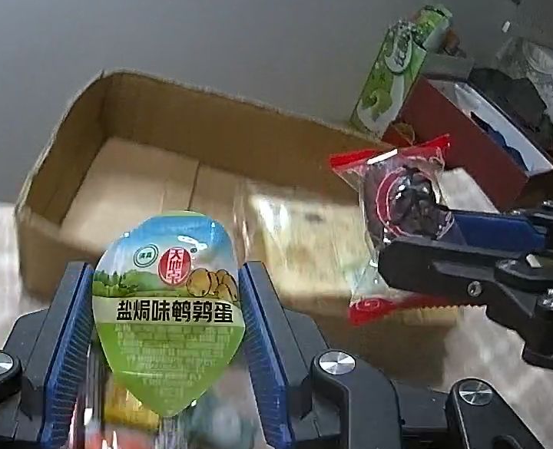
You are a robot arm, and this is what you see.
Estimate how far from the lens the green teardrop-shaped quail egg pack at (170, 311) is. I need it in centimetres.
The green teardrop-shaped quail egg pack at (170, 311) sits about 11.1 centimetres away.
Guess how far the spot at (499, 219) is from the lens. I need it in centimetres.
It's 18.5 centimetres away.
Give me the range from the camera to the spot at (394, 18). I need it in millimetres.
I'd say 892 millimetres.
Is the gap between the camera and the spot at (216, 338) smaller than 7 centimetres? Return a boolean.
false
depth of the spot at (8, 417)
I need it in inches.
Looks like 2.7 inches.
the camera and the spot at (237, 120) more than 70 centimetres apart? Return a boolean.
false
